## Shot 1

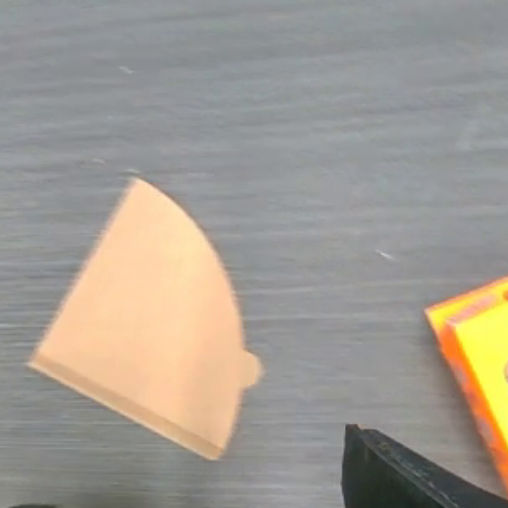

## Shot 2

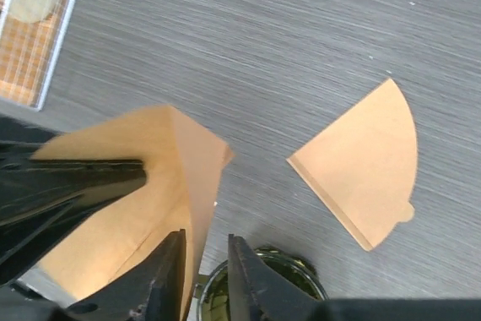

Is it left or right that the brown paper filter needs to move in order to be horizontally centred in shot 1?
right
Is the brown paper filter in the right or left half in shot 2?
right
